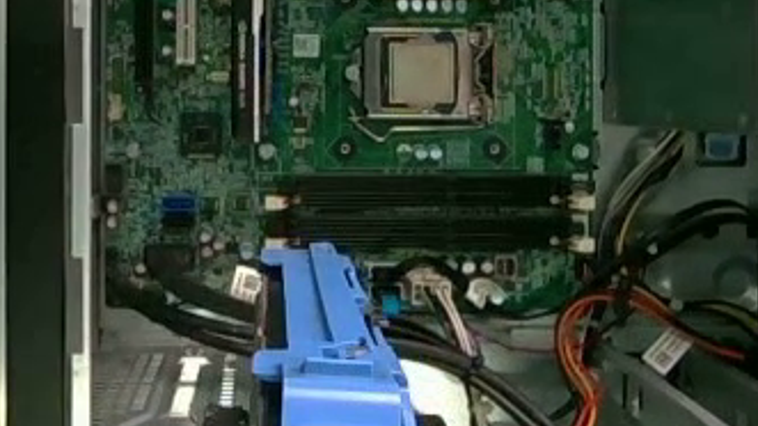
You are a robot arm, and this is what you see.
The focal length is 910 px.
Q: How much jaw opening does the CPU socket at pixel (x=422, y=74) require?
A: 6.5 cm
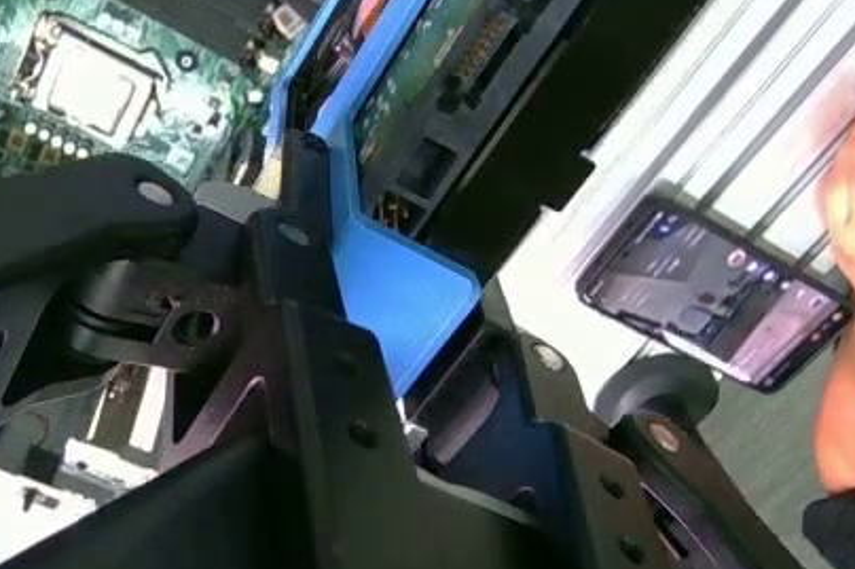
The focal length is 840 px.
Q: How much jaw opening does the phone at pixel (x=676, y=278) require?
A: 7.9 cm
